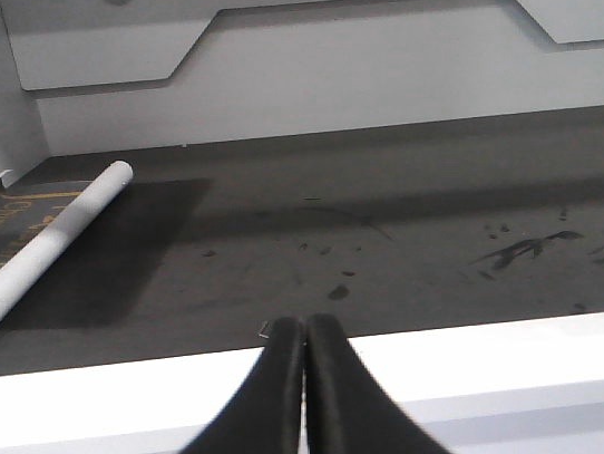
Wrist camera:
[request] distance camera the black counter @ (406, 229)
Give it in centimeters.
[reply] I'd say 61 cm.
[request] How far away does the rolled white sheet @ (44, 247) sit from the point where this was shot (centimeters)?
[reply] The depth is 56 cm.
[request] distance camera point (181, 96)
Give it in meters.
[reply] Maybe 1.02 m.
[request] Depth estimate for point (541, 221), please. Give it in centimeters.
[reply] It's about 60 cm away.
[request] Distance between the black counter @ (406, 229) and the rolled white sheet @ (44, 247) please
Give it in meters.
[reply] They're about 0.38 m apart.
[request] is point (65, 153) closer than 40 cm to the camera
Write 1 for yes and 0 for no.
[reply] 0
